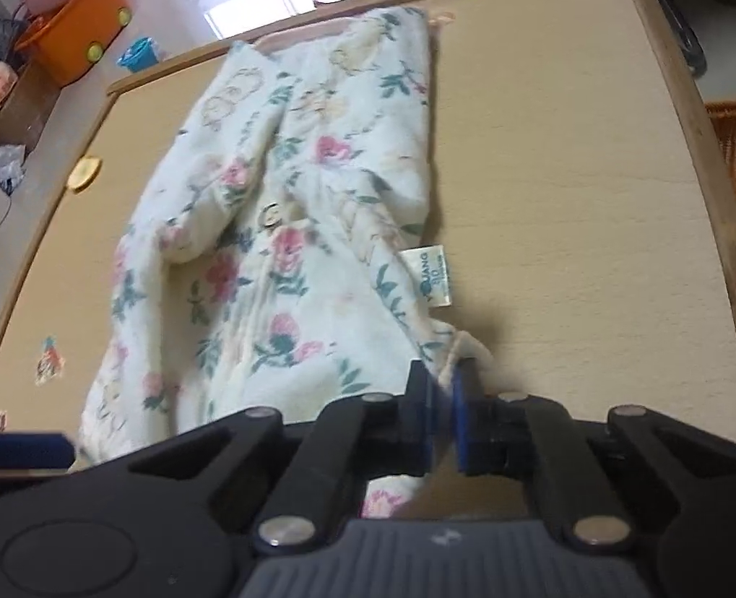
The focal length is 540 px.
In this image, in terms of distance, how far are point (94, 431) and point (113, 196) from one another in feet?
0.662

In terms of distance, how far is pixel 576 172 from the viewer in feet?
0.763

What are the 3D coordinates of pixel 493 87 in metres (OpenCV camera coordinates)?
(0.068, -0.118, 0.278)

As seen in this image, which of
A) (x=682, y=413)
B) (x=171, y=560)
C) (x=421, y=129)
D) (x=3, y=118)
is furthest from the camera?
(x=3, y=118)

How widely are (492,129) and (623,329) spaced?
128 millimetres

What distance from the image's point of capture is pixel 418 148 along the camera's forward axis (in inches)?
10.39

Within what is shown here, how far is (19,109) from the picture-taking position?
166.8 centimetres

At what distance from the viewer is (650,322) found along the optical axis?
0.188m

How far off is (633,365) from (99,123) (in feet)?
1.603

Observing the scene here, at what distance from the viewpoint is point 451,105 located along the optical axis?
0.283 metres

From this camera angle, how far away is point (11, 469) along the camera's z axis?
0.667ft

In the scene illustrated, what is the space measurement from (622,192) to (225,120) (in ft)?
0.751

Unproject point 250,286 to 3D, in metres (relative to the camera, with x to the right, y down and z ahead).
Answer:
(-0.057, -0.005, 0.258)

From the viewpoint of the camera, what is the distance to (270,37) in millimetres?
377

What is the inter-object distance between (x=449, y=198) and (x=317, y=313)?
8.3 centimetres

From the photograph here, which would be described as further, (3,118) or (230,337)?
(3,118)

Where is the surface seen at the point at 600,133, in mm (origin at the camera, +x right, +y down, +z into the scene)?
(113, -81, 238)

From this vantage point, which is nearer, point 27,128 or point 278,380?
point 278,380

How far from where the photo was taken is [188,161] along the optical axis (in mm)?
296

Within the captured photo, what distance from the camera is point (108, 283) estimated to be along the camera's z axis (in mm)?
325

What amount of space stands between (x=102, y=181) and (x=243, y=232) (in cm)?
19.4

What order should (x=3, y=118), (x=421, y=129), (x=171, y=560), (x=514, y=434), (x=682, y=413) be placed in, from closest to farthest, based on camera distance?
(x=171, y=560) < (x=514, y=434) < (x=682, y=413) < (x=421, y=129) < (x=3, y=118)

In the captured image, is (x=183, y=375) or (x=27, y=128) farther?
(x=27, y=128)
